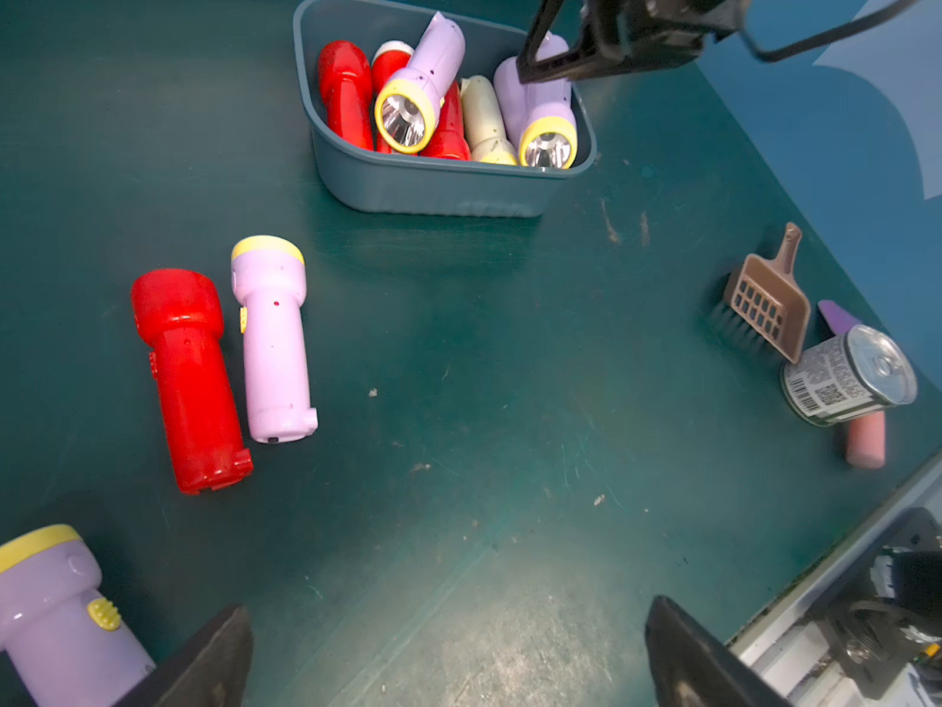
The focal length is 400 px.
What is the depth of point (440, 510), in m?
0.264
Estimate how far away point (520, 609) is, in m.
0.257
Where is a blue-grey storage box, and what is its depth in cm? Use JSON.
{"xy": [377, 182], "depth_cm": 29.7}
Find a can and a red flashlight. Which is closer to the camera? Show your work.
Can: at (851, 376), depth ≈ 33.8 cm
Red flashlight: at (176, 305), depth ≈ 22.0 cm
Depths: 22.0 < 33.8
Answer: red flashlight
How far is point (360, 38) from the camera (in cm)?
34.1
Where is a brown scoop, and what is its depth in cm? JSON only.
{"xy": [765, 296], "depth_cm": 41.4}
